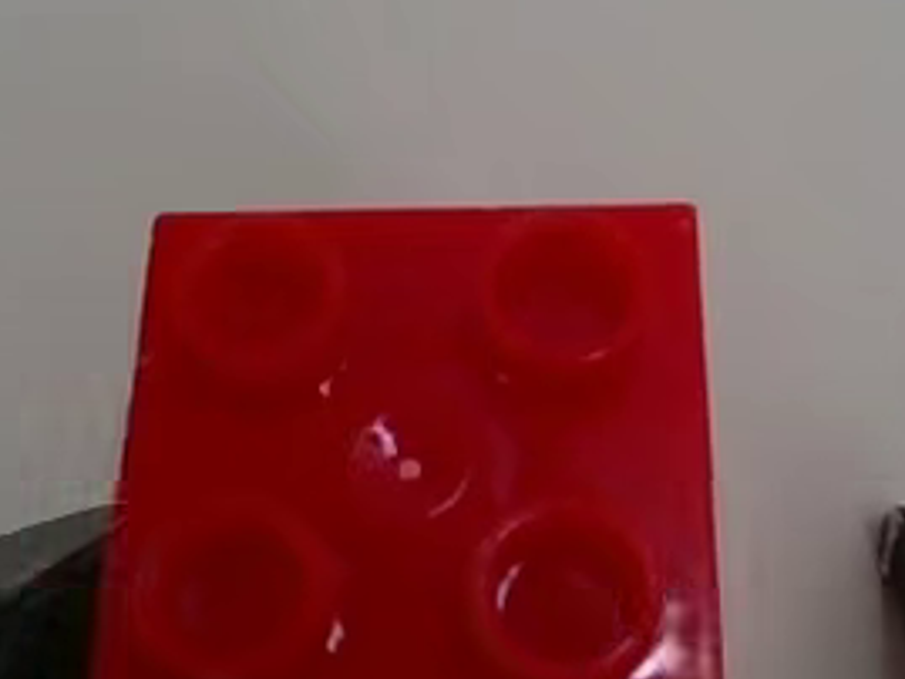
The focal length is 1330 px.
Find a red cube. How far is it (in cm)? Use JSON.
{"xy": [408, 596], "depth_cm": 7.5}
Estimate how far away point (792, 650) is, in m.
0.102
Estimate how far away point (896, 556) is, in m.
0.100
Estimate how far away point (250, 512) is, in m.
0.076
